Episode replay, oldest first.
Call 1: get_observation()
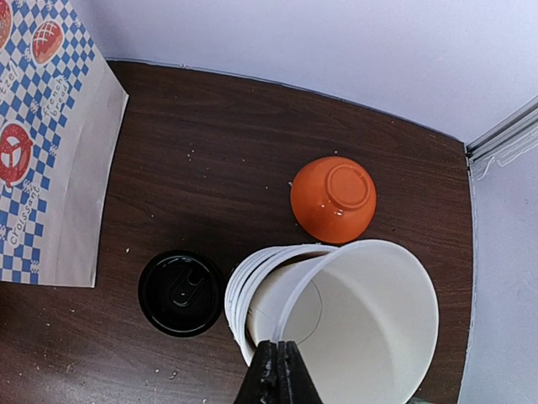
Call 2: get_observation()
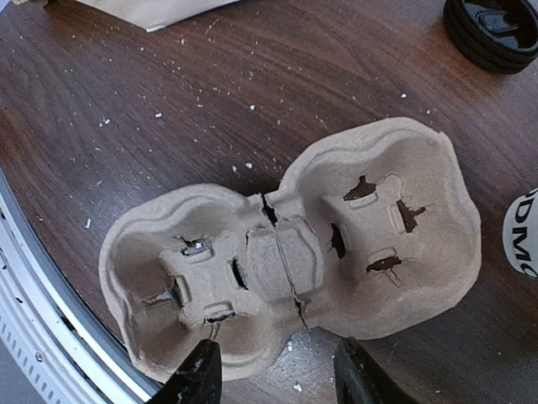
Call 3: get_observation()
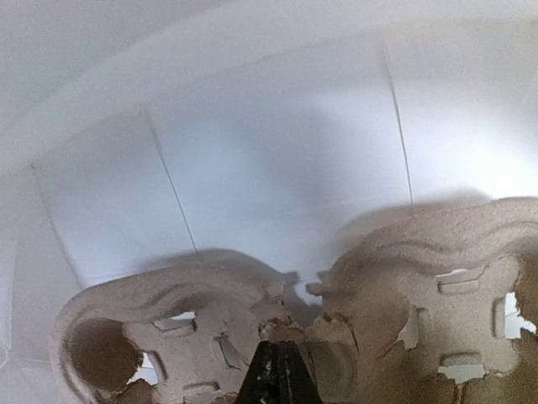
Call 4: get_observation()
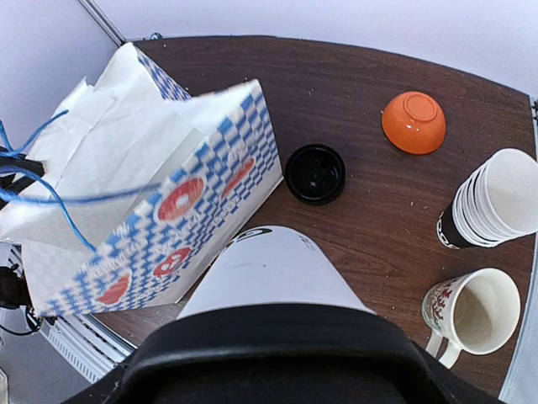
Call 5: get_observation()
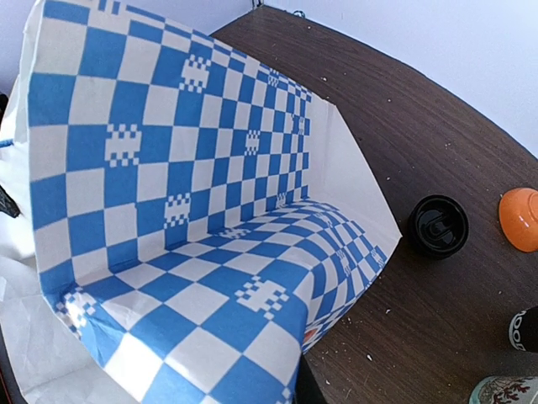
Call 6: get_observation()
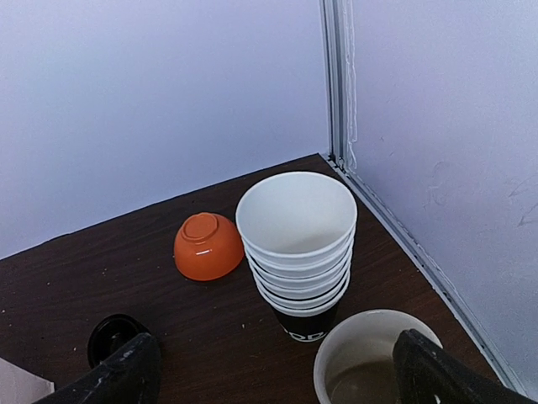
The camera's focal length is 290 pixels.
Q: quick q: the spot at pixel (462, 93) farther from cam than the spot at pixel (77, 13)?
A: no
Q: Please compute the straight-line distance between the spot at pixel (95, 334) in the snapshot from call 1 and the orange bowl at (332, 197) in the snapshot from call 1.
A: 13.1 inches
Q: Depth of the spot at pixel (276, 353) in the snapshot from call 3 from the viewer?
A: 3.2 inches
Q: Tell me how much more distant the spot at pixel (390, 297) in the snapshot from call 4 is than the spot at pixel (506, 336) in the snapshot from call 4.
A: 6.7 inches
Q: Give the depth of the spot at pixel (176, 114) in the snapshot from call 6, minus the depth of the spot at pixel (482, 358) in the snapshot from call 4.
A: 6.6 inches
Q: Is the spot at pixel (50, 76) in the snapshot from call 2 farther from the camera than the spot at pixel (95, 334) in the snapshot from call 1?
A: no
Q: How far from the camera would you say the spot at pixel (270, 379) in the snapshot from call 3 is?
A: 2.7 inches
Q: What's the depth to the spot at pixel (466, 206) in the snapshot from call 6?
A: 12.4 inches
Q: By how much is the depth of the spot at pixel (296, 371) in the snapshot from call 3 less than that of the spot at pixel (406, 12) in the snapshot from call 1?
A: 7.7 inches
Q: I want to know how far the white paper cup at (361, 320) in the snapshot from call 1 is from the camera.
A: 6.1 inches
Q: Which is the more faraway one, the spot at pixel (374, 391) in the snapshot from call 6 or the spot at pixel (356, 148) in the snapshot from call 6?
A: the spot at pixel (356, 148) in the snapshot from call 6
